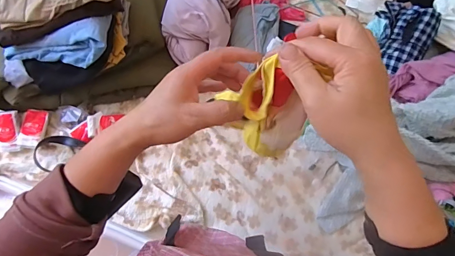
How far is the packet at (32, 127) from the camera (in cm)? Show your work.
Edges: (37, 110), (28, 148)
Real span ≈ 10.1 cm
Span in the image = √((37 − 28)² + (148 − 110)²) = 39 px
Focal length ≈ 350 px
Depth = focal length × real span / span in the image = 350 × 10.1 / 39 = 90.6 cm
